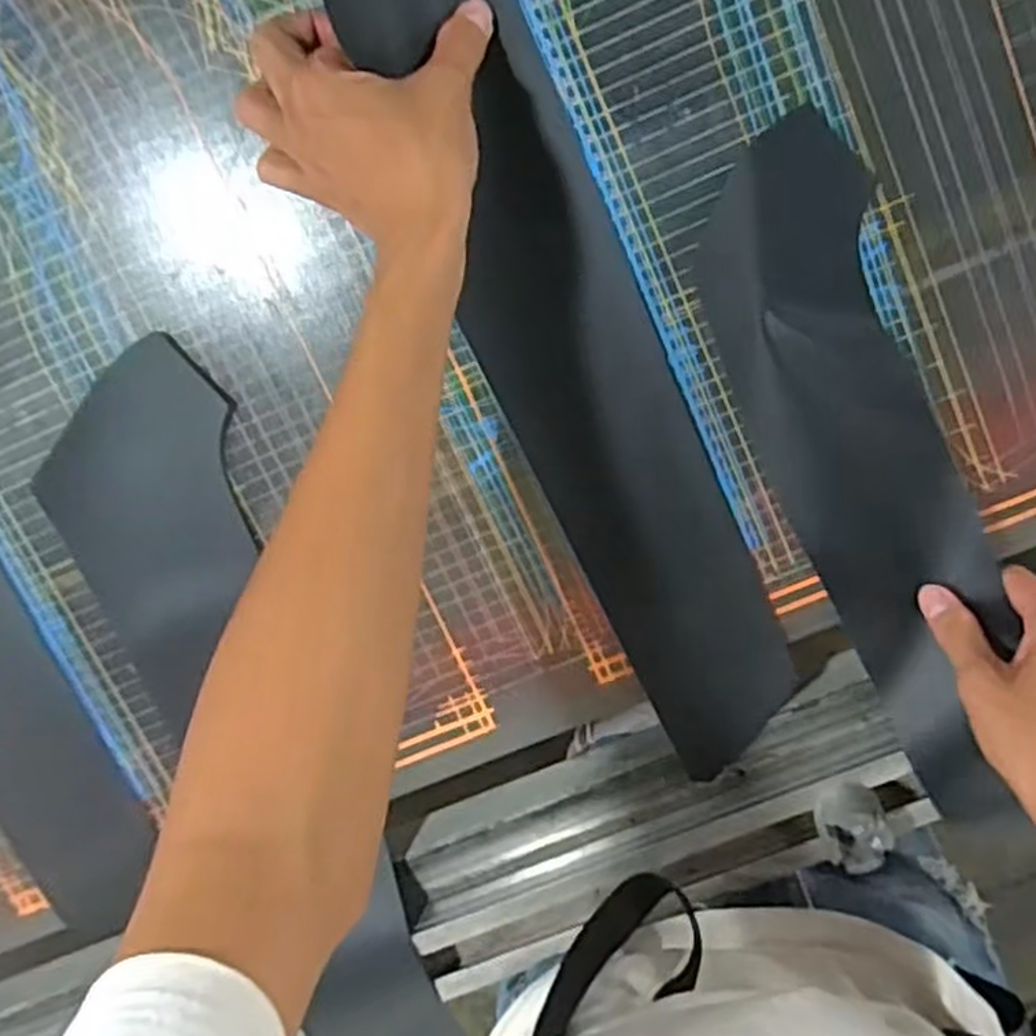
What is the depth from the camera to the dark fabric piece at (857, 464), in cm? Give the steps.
Edge pixels: (763, 129), (993, 816)
Actual size across the view: about 38.2 cm
Size in pixels = sqrt((993 - 763)^2 + (816 - 129)^2) = 724 px
Focal length: about 870 px
Distance = focal length * actual size / size in pixels = 870 * 38.2 / 724 = 45.9 cm
